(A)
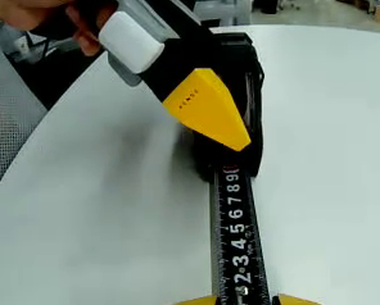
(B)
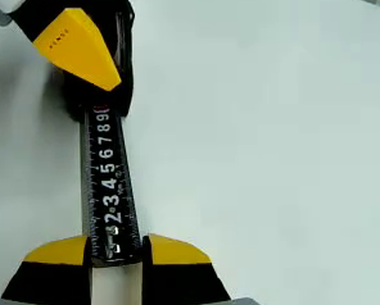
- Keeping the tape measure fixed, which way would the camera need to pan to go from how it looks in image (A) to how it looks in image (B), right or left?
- right
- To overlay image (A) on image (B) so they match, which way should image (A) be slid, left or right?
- left
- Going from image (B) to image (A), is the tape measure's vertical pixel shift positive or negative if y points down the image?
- positive
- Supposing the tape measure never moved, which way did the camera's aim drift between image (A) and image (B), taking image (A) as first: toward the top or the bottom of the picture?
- the bottom
